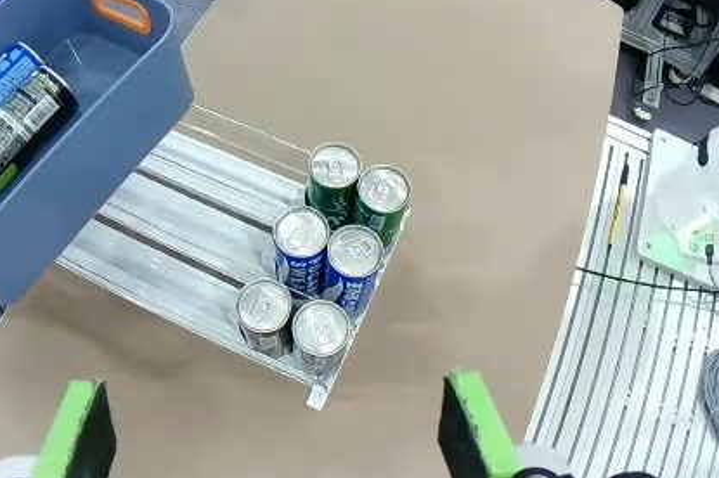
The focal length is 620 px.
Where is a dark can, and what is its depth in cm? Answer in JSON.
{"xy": [265, 300], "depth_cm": 55.9}
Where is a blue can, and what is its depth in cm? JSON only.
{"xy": [300, 232], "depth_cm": 57.1}
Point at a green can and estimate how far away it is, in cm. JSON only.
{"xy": [385, 187], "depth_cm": 58.8}
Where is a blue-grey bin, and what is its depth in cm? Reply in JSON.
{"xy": [96, 28], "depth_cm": 58.6}
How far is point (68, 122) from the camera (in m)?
0.530
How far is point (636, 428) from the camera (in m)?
0.721
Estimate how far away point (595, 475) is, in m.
0.695
